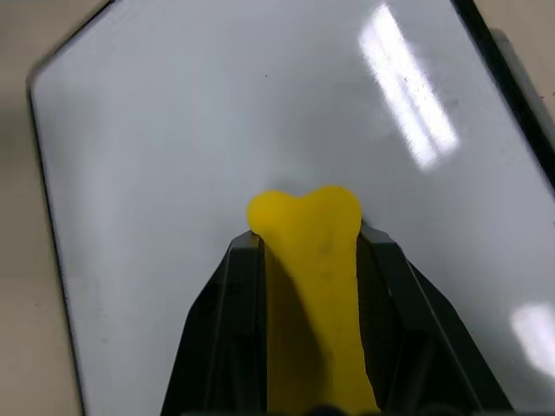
The eraser at column 303, row 217 sits 89 mm from the camera.
The distance separating the eraser at column 303, row 217 and the spot at column 405, row 299 is roughly 33 mm.
Out of the spot at column 322, row 321 and the spot at column 206, row 194, closest to the camera is the spot at column 322, row 321.
From the viewpoint of this photo, the spot at column 533, row 77 is 92 mm away.
In this image, the depth of the spot at column 405, row 299 is roughly 65 mm.
Measured from the camera, the spot at column 370, row 30 is 109 mm away.
Measured from the camera, the spot at column 374, row 177 is 107 mm away.
The estimated depth of the spot at column 505, row 368 from the camera is 91 mm.
